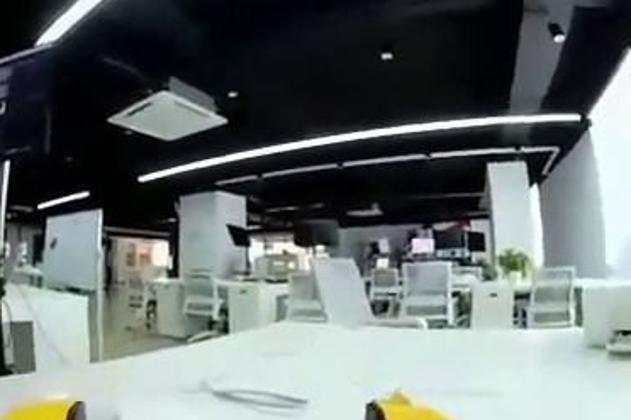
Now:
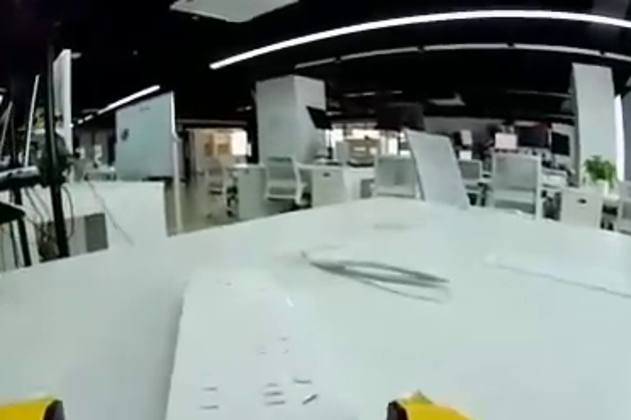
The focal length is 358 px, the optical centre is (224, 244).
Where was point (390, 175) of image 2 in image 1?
[306, 290]
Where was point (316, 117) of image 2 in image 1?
[235, 234]
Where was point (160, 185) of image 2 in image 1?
[85, 299]
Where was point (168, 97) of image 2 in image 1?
[97, 213]
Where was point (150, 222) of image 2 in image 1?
[75, 335]
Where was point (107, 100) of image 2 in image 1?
[37, 200]
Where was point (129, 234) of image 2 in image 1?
[56, 346]
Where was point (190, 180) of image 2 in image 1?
[111, 288]
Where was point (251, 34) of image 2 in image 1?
[180, 151]
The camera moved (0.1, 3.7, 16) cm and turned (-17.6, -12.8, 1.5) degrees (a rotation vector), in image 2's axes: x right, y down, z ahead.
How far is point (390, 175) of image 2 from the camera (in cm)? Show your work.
Match in image 1: (306, 290)
Lens distortion: too large to triangulate
Depth ≈ 335.6 cm
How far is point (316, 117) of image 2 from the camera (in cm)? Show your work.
Match in image 1: (235, 234)
Lens distortion: too large to triangulate
Depth ≈ 470.5 cm
